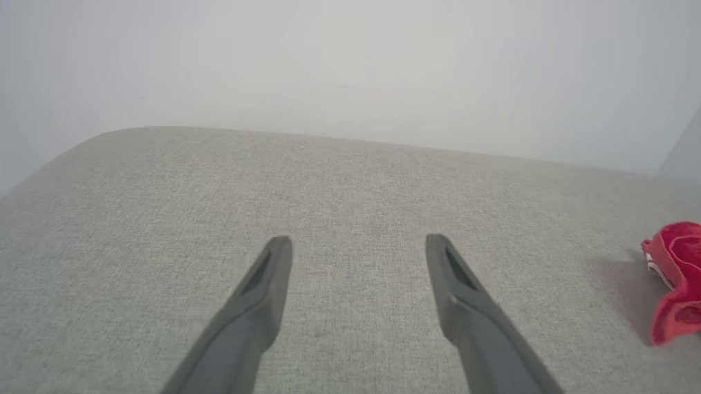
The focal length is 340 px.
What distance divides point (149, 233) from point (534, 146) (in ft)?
2.163

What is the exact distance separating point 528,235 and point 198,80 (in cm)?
55.6

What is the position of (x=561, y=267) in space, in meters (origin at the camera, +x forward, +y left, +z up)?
(0.261, -0.170, -0.057)

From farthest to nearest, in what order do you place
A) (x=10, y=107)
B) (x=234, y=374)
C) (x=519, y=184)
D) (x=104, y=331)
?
(x=10, y=107) > (x=519, y=184) > (x=104, y=331) > (x=234, y=374)

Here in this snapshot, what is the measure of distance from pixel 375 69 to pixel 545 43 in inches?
11.25

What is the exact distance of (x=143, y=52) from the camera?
1.835 feet

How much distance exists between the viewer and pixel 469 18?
53.3 centimetres

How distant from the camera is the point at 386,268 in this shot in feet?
0.805

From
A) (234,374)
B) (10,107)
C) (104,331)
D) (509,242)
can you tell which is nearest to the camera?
(234,374)

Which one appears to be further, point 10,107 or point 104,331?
point 10,107

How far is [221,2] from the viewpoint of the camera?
0.523 m

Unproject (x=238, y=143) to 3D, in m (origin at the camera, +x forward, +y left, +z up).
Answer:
(0.419, 0.136, 0.064)

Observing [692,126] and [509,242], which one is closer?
[509,242]

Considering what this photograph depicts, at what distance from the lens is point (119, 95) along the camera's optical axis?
0.596 metres

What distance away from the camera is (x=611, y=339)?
210mm

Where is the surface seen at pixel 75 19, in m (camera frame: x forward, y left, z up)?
(0.532, 0.426, 0.275)

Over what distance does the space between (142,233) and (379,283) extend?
7.35 inches

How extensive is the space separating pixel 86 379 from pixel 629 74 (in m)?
0.817

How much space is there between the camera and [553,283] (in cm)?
24.6

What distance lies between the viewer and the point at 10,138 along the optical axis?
0.634 metres

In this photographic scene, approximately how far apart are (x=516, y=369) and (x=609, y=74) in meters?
0.716

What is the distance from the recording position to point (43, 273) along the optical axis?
0.227 m

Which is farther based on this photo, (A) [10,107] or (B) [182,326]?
(A) [10,107]
